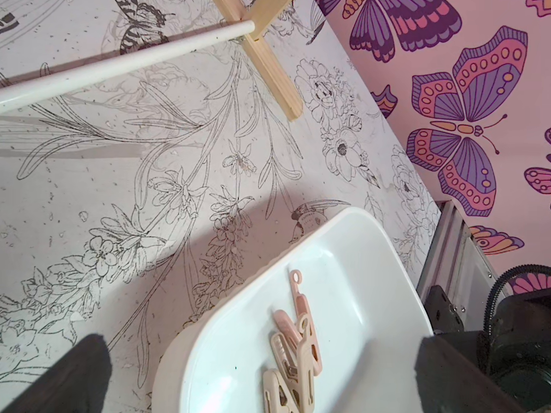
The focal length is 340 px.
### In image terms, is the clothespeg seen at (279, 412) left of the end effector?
no

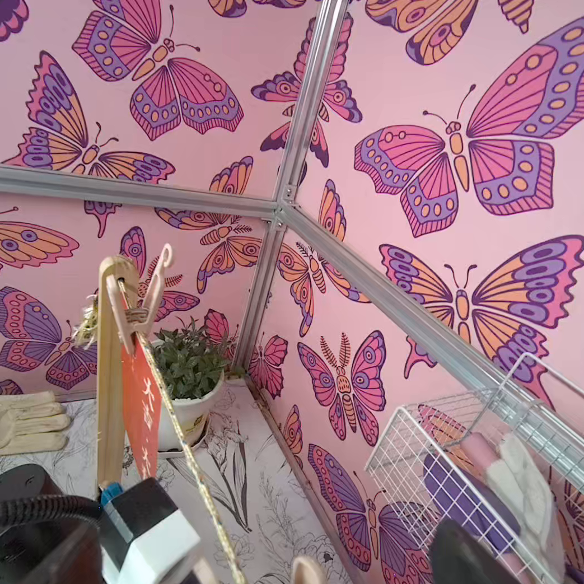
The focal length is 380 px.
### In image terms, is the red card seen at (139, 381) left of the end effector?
yes

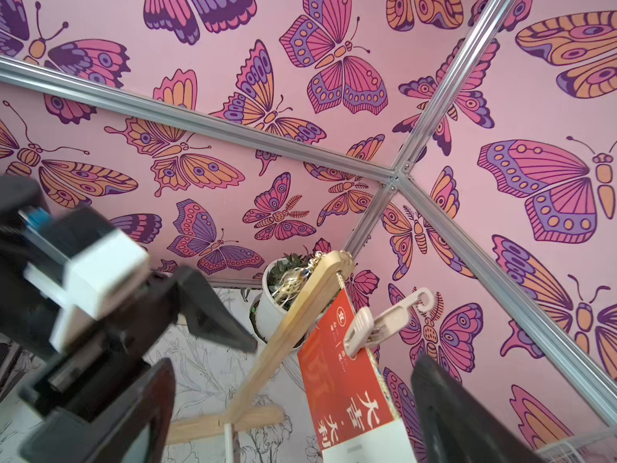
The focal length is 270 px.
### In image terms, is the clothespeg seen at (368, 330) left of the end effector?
no

